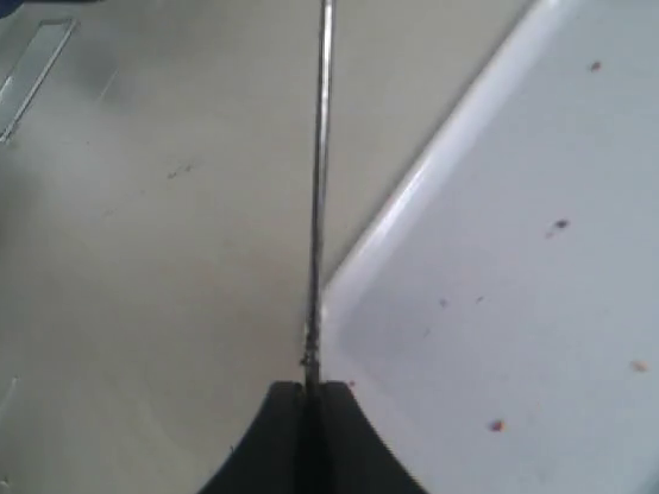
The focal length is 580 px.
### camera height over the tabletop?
22.6cm

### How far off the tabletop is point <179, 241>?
0.0cm

